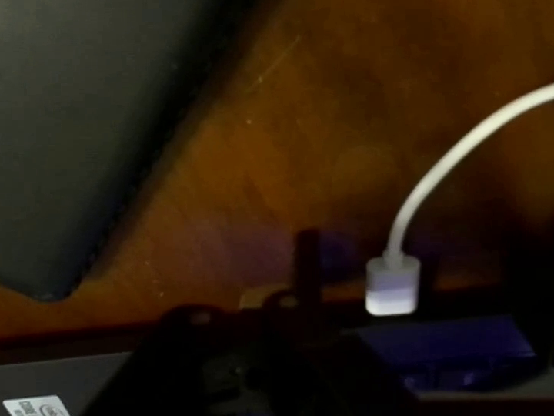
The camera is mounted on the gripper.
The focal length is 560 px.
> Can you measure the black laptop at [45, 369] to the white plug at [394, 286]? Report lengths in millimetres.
106 millimetres
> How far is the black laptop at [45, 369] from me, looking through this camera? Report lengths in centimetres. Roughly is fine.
17 centimetres
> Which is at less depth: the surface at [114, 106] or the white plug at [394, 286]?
the surface at [114, 106]
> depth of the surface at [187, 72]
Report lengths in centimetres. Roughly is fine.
12 centimetres
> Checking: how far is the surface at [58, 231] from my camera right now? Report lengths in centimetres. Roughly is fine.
14 centimetres
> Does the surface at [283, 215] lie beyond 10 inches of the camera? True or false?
false
